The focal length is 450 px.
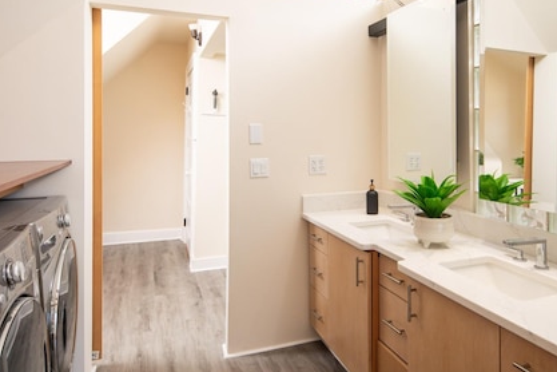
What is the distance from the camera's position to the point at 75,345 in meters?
2.25

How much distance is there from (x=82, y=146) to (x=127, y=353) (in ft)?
4.11

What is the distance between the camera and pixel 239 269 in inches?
102

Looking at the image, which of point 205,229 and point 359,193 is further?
point 205,229

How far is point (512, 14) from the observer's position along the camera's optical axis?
68.9 inches

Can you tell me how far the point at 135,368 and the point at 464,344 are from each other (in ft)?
6.15

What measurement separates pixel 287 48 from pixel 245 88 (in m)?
0.35

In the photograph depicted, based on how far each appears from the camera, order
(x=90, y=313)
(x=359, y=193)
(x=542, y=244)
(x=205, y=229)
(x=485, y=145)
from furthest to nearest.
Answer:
(x=205, y=229), (x=359, y=193), (x=90, y=313), (x=485, y=145), (x=542, y=244)

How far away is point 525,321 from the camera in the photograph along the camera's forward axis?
1.06 metres

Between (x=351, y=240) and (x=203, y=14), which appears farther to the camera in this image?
(x=203, y=14)

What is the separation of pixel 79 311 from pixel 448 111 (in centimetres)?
206

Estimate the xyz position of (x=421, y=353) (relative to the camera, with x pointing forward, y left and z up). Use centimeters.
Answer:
(151, -49, -58)

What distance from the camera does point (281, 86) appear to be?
2.60 meters

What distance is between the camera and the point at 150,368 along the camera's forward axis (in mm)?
2500

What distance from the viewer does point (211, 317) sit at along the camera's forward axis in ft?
10.5

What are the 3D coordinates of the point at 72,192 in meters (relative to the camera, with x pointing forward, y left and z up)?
(2.23, 0.97, -0.03)

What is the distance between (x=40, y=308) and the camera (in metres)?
1.27

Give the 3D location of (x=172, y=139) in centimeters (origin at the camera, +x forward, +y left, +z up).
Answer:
(589, 134, 60)

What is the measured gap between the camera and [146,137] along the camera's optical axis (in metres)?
5.79

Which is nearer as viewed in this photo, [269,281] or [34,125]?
[34,125]

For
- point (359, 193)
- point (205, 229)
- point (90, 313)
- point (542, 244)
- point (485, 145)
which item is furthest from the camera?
point (205, 229)

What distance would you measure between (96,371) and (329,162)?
1.73 m

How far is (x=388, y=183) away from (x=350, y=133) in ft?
1.29
